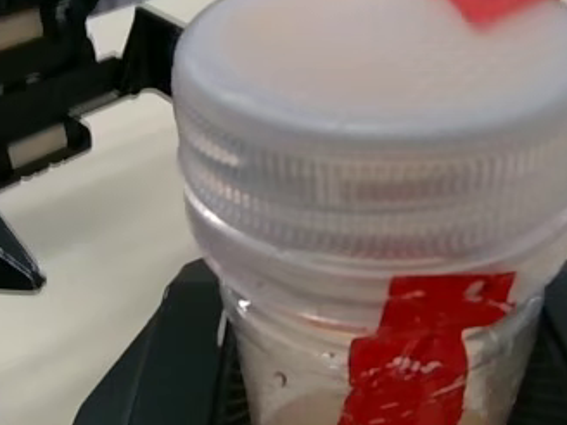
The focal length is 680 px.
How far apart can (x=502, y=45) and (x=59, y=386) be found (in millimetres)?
271

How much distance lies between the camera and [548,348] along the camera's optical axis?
67mm

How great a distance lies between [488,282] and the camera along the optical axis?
5.7 centimetres

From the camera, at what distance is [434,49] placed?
2.37 inches

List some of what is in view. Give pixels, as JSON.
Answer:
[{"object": "cap", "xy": [384, 94]}]

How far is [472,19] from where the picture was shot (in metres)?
0.064

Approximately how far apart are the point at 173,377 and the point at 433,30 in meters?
0.040

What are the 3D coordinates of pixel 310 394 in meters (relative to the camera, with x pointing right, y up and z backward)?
(0.003, -0.018, -0.066)

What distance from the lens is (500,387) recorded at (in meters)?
0.069

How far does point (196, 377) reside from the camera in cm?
6.4

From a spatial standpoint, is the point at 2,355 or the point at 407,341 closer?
the point at 407,341

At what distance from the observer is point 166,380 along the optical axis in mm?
64

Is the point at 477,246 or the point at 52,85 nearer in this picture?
the point at 477,246

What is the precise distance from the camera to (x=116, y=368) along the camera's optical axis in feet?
0.220

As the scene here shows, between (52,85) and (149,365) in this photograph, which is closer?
(149,365)

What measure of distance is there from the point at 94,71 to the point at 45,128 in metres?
0.022

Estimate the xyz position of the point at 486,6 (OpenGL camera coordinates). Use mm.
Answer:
(20, 20, -66)
